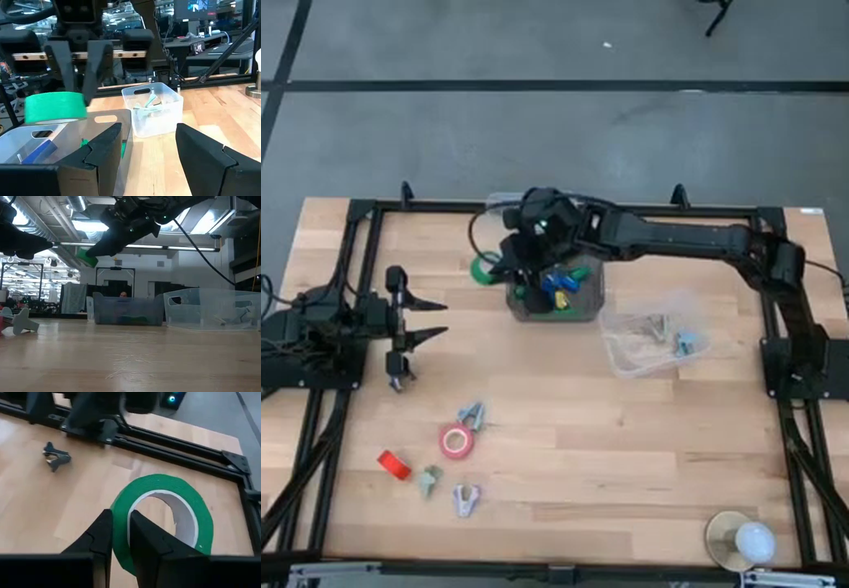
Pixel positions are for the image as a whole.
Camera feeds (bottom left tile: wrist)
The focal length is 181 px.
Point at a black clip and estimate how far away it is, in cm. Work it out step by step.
Position in the image: (56, 455)
Edges: (47, 442), (61, 464)
Size in pixels = √((61 − 47)² + (464 − 442)²) = 26 px
Physical size ≈ 5.4 cm
Distance from the camera = focal length × physical size / size in pixels = 181 × 5.4 / 26 = 37.6 cm
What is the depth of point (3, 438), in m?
0.395
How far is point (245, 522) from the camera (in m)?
0.347
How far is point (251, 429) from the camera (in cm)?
226.5
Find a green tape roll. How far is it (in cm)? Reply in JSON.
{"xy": [161, 521], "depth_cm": 32.5}
